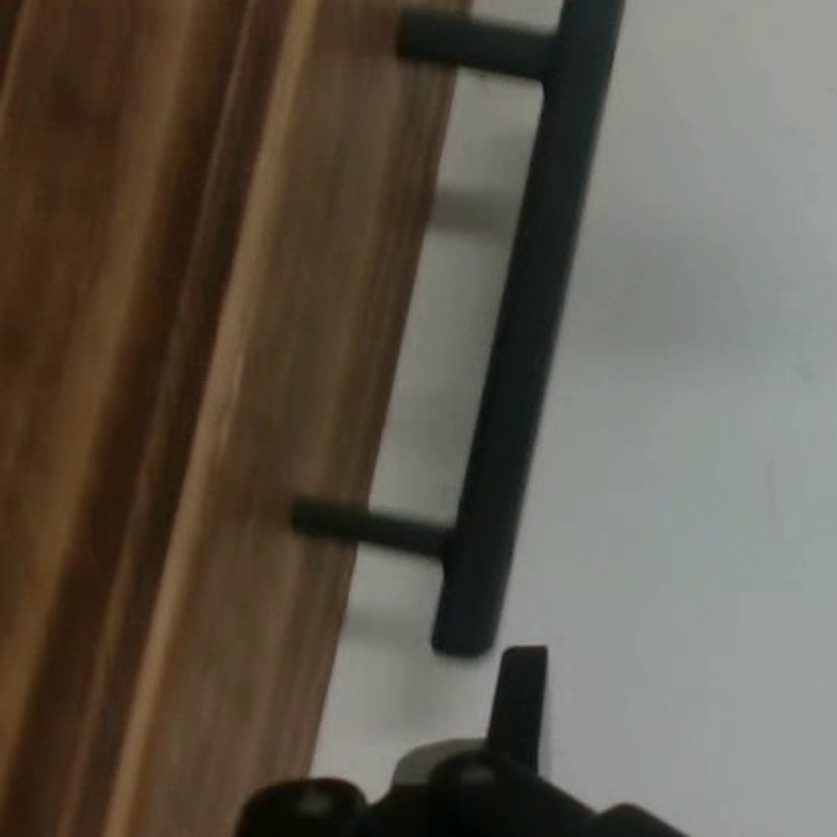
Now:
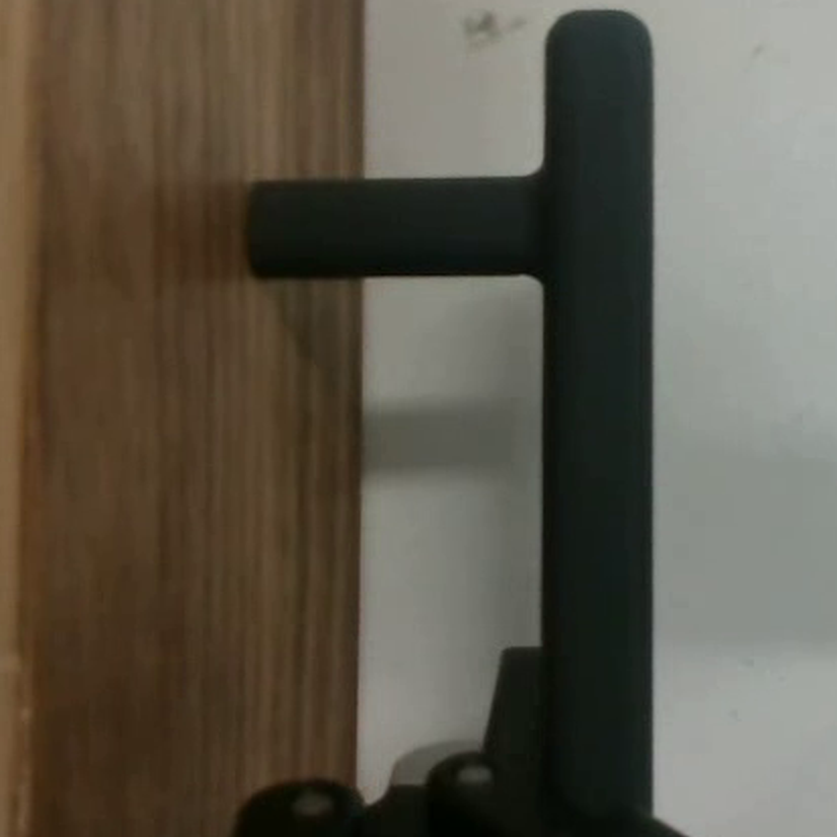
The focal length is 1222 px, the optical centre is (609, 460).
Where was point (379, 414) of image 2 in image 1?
[441, 194]
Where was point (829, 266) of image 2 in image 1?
[739, 154]
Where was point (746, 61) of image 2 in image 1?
[714, 22]
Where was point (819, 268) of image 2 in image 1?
[733, 154]
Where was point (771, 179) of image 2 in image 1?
[715, 95]
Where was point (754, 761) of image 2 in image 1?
[632, 441]
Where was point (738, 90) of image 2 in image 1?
[706, 38]
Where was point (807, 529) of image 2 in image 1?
[693, 310]
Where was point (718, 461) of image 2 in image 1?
[648, 259]
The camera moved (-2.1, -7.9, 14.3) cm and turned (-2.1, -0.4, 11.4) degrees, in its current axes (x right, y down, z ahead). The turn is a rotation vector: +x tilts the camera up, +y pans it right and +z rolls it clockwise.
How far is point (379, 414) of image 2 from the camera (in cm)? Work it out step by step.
Same point in image 1: (441, 194)
Lens distortion: small
Without the rotation = (441, 194) rotated by (2.1, 0.4, -11.4) degrees = (394, 185)
Shift in y = 185 − 414 = -229 px
Pixels from centre = 185 − 460 = -275 px
Depth = (focal length × move down − pixels from centre × move ahead) ÷ shift = (1222 × (-7.9) − (-275) × 14.3) ÷ (-229) = (-9653.8 − (-3932.5)) ÷ (-229) = -5721.3 ÷ (-229) = 25.0 cm
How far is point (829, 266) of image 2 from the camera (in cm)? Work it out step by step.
Same point in image 1: (739, 154)
Lens distortion: small
Without the rotation = (739, 154) rotated by (2.1, 0.4, -11.4) degrees = (681, 85)
Shift in y = 85 − 266 = -181 px
Pixels from centre = 85 − 460 = -375 px
Depth = (focal length × move down − pixels from centre × move ahead) ÷ shift = (1222 × (-7.9) − (-375) × 14.3) ÷ (-181) = (-9653.8 − (-5362.5)) ÷ (-181) = -4291.3 ÷ (-181) = 23.7 cm
